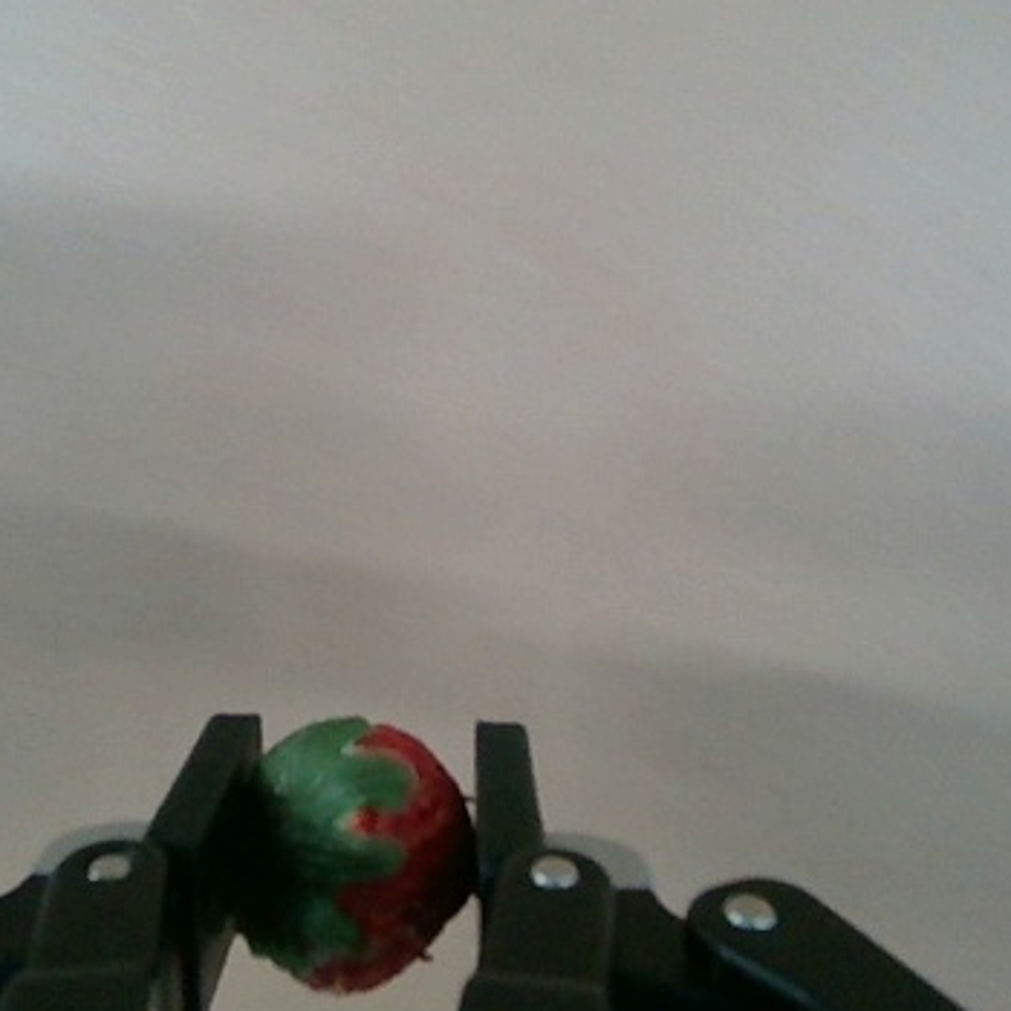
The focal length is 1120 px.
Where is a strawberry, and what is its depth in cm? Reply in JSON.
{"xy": [350, 853], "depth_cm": 12.7}
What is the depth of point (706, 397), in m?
0.23
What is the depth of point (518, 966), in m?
0.10
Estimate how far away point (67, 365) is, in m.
0.24
